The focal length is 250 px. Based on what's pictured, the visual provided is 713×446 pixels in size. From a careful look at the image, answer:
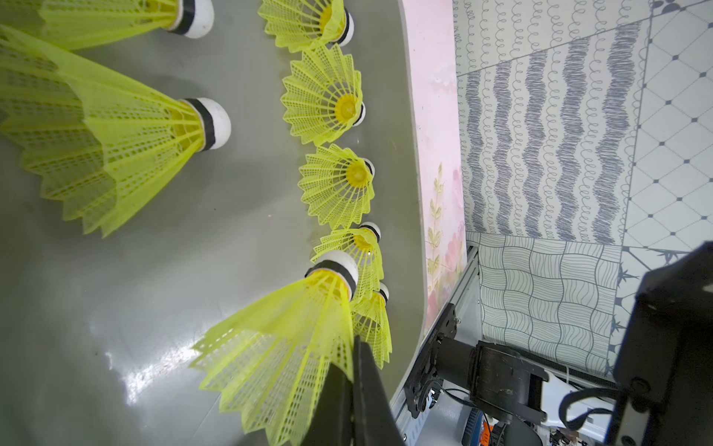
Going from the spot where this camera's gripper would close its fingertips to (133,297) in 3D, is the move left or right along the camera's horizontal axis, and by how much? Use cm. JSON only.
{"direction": "left", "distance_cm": 11.3}

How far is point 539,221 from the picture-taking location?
54.7 centimetres

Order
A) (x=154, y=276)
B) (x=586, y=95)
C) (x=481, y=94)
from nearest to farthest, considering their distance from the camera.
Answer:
(x=154, y=276)
(x=586, y=95)
(x=481, y=94)

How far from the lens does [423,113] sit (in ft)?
1.260

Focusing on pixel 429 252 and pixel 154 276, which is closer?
pixel 154 276

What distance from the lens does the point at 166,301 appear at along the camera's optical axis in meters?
0.141

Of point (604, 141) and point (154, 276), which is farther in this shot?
point (604, 141)

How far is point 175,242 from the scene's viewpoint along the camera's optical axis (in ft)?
0.471

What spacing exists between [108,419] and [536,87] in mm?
674

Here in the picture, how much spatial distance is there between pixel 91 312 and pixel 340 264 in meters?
0.119

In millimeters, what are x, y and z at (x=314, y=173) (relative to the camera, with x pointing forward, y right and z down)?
(214, -31, -35)

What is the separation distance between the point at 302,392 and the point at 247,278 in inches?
3.80

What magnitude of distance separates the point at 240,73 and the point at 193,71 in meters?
0.029

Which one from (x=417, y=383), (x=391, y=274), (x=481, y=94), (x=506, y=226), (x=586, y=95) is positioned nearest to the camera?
(x=391, y=274)

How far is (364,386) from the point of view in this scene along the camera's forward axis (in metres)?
0.072

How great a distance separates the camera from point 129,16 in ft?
0.328

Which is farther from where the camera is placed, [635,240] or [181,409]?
[635,240]

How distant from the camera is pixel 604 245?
1.610 feet

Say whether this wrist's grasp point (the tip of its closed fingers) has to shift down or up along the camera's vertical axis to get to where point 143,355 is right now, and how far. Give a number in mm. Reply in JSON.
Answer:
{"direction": "down", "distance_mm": 19}

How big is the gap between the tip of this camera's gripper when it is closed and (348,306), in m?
0.022

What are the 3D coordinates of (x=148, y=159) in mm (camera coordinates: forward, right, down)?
(95, -77, -20)

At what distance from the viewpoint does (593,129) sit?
0.447 metres

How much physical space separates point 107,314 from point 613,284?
2.479ft

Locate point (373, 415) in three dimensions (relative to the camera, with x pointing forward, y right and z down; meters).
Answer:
(0.063, 0.006, 0.047)

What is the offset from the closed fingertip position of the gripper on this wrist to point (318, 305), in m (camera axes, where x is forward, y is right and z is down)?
(0.018, -0.015, -0.013)

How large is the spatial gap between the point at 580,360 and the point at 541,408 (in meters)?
0.392

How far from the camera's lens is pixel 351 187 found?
0.244 metres
